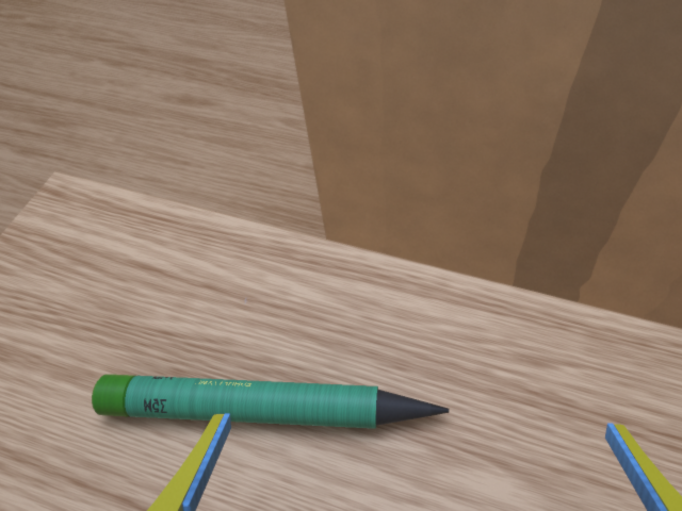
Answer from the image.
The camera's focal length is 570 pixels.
What is the distance between the camera and the surface at (112, 149)? Reply in plain English.
Roughly 53.9 in.
Let me know the depth of the marker @ (255, 401). Reply in plain English.
Roughly 8.2 in from the viewpoint.
What's the z-distance of the surface at (450, 424) from the camera? Reply in plain English.
Estimated at 8.4 in.
Could you estimate how much farther the surface at (27, 85) is from the camera than the surface at (229, 294)? Reply in plain English.
Estimated 50.1 in.
Where along the depth axis is the surface at (240, 153), counting from the camera? Reply in plain English.
52.4 in from the camera.
The surface at (579, 349) is how far from the camera? Reply in plain English.
It's roughly 8.8 in from the lens.
Work out how far the surface at (3, 451) is from the camera's viewpoint. Reply in plain English.
I'd say 8.8 in.
